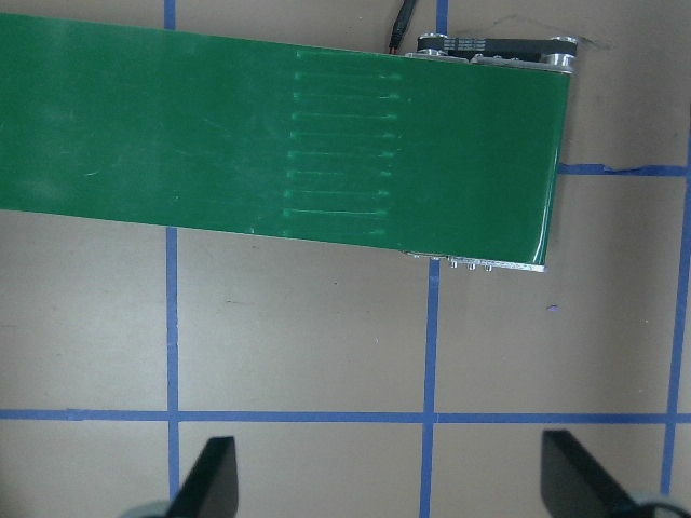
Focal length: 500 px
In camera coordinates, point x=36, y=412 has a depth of 0.478 m.
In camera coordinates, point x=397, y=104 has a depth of 0.388 m.
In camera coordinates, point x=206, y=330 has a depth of 0.474 m.
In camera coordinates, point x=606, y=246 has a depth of 0.474 m.
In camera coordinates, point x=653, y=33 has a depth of 0.456 m.
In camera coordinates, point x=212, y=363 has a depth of 0.477 m.
